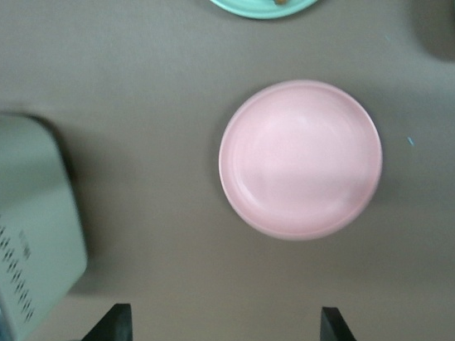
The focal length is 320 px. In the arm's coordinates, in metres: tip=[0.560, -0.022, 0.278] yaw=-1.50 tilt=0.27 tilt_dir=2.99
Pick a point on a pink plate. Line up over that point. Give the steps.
Pink plate: pixel (300, 157)
Where the gripper would land: (251, 176)
Offset right in the picture ≈ 0.063 m
Offset up in the picture ≈ 0.026 m
Picture right, in the arm's axes = (cos(yaw), sin(yaw)) = (cos(-1.50), sin(-1.50)) = (0.071, -0.997)
Picture up, in the arm's axes = (-sin(yaw), cos(yaw)) = (0.997, 0.071)
Move = offset right × picture right + offset up × picture up = 0.063 × (0.071, -0.997) + 0.026 × (0.997, 0.071) = (0.030, -0.061) m
Goal = tip + move = (0.560, -0.022) + (0.030, -0.061) = (0.590, -0.083) m
Length of the move = √(0.030² + (-0.061)²) = 0.068 m
Lined up already (within 0.02 m)? 0.068 ≥ 0.02, so no
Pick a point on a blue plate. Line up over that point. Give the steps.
Blue plate: pixel (262, 12)
Where the gripper would land: (251, 176)
Offset right in the picture ≈ 0.016 m
Offset up in the picture ≈ 0.186 m
Picture right, in the arm's axes = (cos(yaw), sin(yaw)) = (cos(-1.50), sin(-1.50)) = (0.071, -0.997)
Picture up, in the arm's axes = (-sin(yaw), cos(yaw)) = (0.997, 0.071)
Move = offset right × picture right + offset up × picture up = 0.016 × (0.071, -0.997) + 0.186 × (0.997, 0.071) = (0.187, -0.003) m
Goal = tip + move = (0.560, -0.022) + (0.187, -0.003) = (0.747, -0.025) m
Length of the move = √(0.187² + (-0.003)²) = 0.187 m
Lined up already (within 0.02 m)? 0.187 ≥ 0.02, so no
